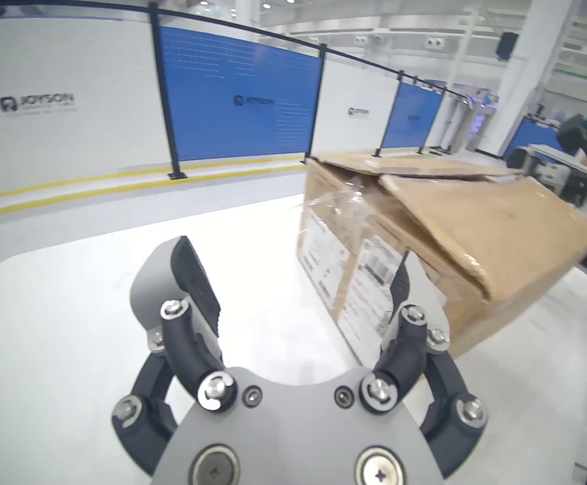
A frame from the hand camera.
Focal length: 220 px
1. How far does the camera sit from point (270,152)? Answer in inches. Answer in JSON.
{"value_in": 93.2}
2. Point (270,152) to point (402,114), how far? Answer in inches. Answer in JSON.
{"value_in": 87.0}
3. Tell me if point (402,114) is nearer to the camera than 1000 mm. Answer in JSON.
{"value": false}
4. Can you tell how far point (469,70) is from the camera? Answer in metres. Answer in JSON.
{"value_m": 4.871}
